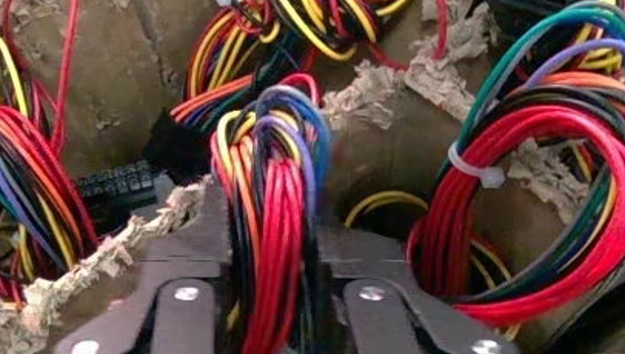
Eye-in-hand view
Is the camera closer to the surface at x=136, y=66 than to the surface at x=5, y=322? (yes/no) No.
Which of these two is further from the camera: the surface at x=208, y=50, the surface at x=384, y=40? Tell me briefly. the surface at x=208, y=50
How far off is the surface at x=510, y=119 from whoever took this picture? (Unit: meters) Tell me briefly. Approximately 0.150 m.
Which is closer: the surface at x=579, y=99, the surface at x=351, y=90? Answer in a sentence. It looks like the surface at x=579, y=99 is nearer.
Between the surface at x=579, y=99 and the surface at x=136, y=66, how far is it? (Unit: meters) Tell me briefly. 0.155 m
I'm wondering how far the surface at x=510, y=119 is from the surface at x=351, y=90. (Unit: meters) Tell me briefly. Just about 0.048 m.
